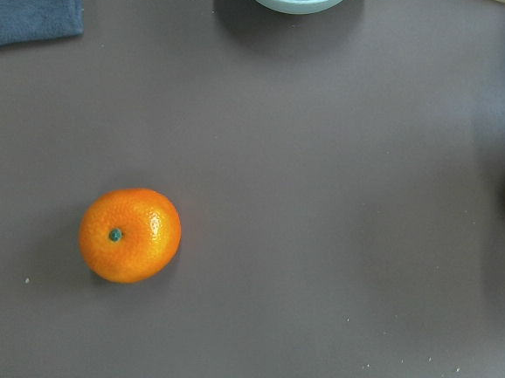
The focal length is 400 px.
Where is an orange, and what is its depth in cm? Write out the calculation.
Position in the image: (131, 227)
Edge pixels: (79, 235), (180, 235)
Apparent size = 180 − 79 = 101 px
True size ≈ 7.1 cm
Depth = focal length × true size ÷ apparent size = 400 × 7.1 ÷ 101 = 28.1 cm
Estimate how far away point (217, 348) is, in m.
0.330
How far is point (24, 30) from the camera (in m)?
0.350
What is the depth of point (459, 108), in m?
0.357
